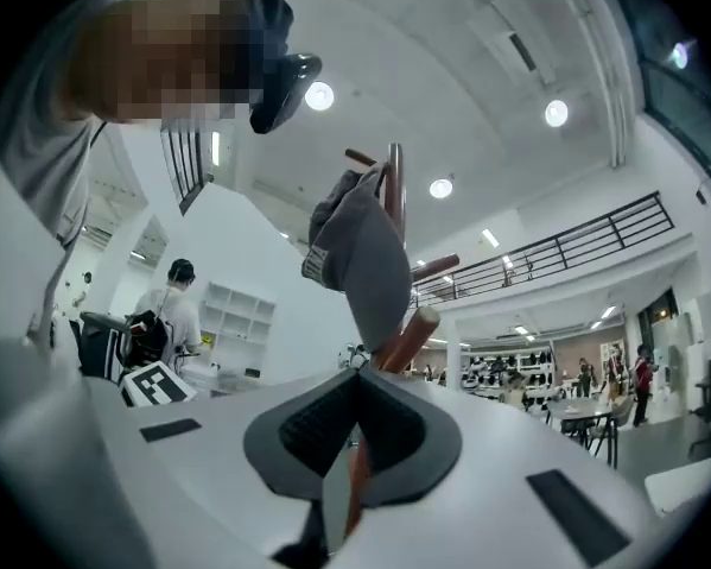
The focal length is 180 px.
point (252, 258) depth (feet): 8.6
depth of the grey cap @ (366, 252) (feet): 0.5
depth excess of point (450, 375) over point (527, 289) (feet): 2.6
